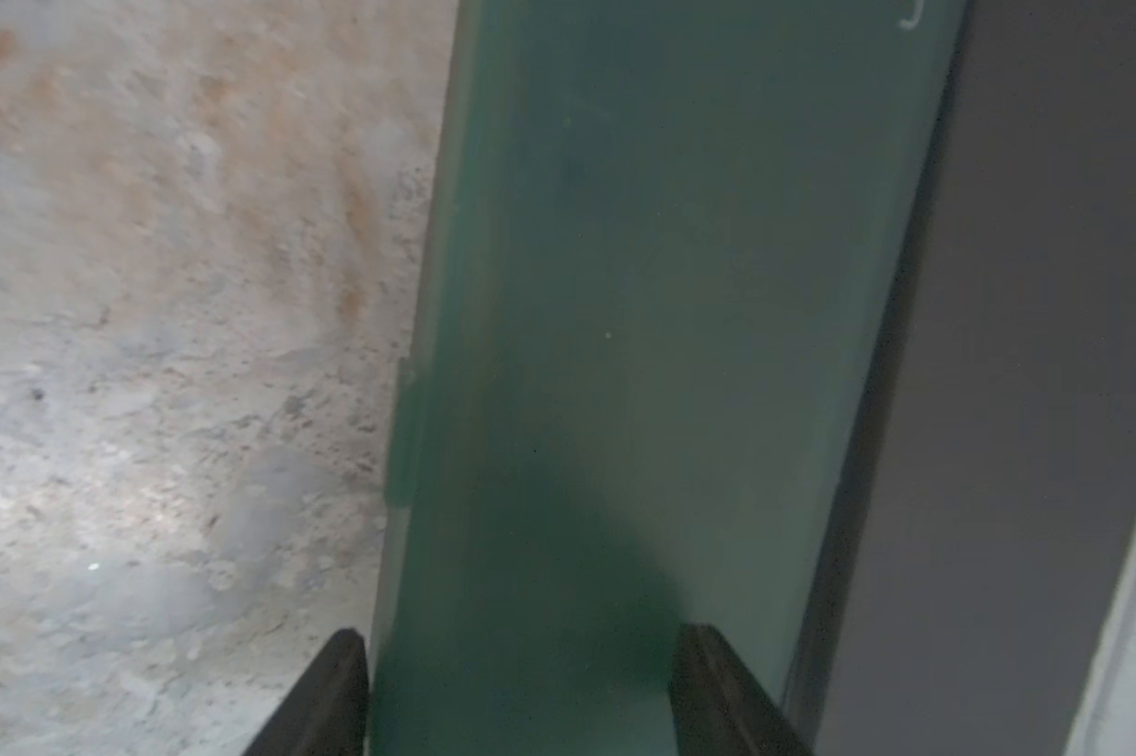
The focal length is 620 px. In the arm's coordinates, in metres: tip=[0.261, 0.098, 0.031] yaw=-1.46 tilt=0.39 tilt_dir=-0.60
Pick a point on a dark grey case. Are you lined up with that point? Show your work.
Dark grey case: at (1051, 289)
Going straight down, the gripper lands at: (496, 563)
Error right in the picture ≈ 0.105 m
Error up in the picture ≈ 0.048 m
Picture right, in the arm's axes = (cos(yaw), sin(yaw)) = (cos(-1.46), sin(-1.46)) = (0.111, -0.994)
Picture up, in the arm's axes = (-sin(yaw), cos(yaw)) = (0.994, 0.111)
Move = error right · picture right + error up · picture up = 0.105 · (0.111, -0.994) + 0.048 · (0.994, 0.111) = (0.059, -0.099) m
Goal = tip + move = (0.261, 0.098) + (0.059, -0.099) = (0.320, -0.001) m
Length of the move = √(0.059² + (-0.099)²) = 0.115 m
Lined up (within 0.02 m)? 0.115 ≥ 0.02, so no
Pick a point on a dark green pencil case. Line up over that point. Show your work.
Dark green pencil case: at (667, 144)
Going straight down, the gripper lands at: (496, 563)
Error right in the picture ≈ 0.024 m
Error up in the picture ≈ 0.072 m
Picture right, in the arm's axes = (cos(yaw), sin(yaw)) = (cos(-1.46), sin(-1.46)) = (0.111, -0.994)
Picture up, in the arm's axes = (-sin(yaw), cos(yaw)) = (0.994, 0.111)
Move = error right · picture right + error up · picture up = 0.024 · (0.111, -0.994) + 0.072 · (0.994, 0.111) = (0.074, -0.016) m
Goal = tip + move = (0.261, 0.098) + (0.074, -0.016) = (0.335, 0.082) m
Length of the move = √(0.074² + (-0.016)²) = 0.076 m
Lined up before moving (within 0.02 m)? 0.076 ≥ 0.02, so no
